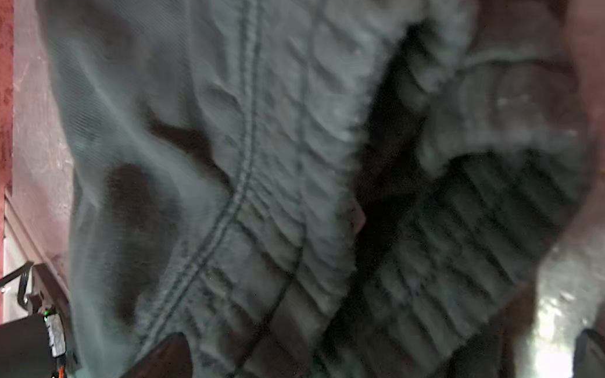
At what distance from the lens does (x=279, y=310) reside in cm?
10.8

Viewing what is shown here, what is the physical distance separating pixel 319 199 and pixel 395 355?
1.64 inches

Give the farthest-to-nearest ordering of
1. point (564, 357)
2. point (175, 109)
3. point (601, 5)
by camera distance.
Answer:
point (175, 109), point (564, 357), point (601, 5)

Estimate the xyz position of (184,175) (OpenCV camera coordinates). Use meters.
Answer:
(-0.035, -0.005, 0.129)

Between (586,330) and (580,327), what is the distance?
0.01m

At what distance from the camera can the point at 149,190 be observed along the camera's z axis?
0.14 m

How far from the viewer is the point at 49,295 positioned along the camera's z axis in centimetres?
46.5

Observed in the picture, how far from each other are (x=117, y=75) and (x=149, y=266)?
0.06 meters

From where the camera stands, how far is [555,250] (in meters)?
0.10

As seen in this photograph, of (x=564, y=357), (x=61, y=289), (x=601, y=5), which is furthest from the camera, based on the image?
(x=61, y=289)

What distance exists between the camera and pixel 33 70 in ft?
1.62

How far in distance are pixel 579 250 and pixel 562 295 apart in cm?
1.3

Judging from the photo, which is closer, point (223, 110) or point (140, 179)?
point (223, 110)

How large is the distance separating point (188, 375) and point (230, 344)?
0.01m

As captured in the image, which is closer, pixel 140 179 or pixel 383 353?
pixel 383 353

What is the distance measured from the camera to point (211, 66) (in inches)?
4.27

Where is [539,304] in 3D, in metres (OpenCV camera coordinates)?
(0.065, 0.030, 0.103)

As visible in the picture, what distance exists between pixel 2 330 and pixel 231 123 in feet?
1.32

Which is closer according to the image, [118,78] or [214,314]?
[214,314]

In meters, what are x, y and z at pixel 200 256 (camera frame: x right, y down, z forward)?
(-0.028, 0.017, 0.125)

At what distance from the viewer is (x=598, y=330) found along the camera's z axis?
9.2 centimetres

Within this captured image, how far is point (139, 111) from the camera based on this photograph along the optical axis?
0.456 feet

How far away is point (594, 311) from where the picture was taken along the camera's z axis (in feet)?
0.30
